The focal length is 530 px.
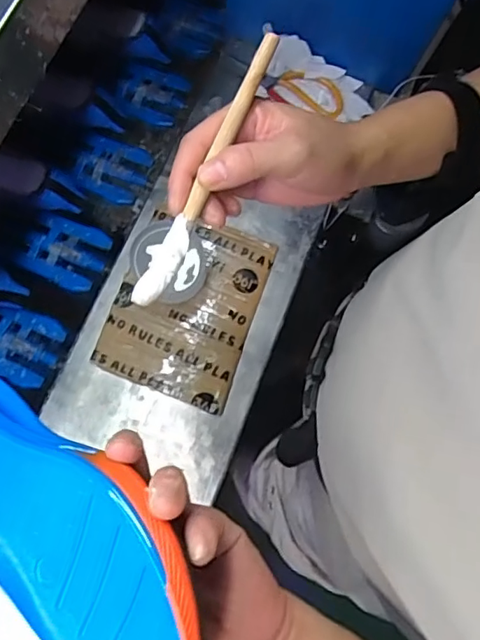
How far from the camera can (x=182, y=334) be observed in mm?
703

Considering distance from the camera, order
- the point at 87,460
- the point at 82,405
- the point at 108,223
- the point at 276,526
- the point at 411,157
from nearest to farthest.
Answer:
the point at 87,460 < the point at 411,157 < the point at 82,405 < the point at 276,526 < the point at 108,223

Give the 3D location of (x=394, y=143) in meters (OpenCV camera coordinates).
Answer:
(0.101, -0.117, 0.342)

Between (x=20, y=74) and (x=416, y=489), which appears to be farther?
(x=20, y=74)

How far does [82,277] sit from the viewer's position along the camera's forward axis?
2.497 feet

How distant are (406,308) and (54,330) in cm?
54.3

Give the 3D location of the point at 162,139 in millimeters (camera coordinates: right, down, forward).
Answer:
(-140, -326, 909)

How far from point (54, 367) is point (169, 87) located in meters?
0.47

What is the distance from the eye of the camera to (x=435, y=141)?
0.36m

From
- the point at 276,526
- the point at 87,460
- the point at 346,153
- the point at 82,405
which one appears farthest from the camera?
the point at 276,526

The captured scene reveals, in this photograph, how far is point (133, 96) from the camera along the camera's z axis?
0.82 meters

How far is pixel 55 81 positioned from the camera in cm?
67.4

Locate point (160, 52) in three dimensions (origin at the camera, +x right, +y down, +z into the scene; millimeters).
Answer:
(-126, -424, 778)

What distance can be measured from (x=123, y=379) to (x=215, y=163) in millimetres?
449

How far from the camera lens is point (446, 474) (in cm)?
29.2

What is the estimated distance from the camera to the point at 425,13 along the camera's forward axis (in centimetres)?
74.0

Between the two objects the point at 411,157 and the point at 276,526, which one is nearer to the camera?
the point at 411,157

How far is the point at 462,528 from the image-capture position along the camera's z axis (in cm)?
28.0

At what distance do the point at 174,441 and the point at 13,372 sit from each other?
24.6cm

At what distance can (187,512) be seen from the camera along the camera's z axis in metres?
0.28

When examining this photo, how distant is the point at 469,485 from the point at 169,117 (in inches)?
28.49

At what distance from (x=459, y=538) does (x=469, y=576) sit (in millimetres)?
15

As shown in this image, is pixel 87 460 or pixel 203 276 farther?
pixel 203 276
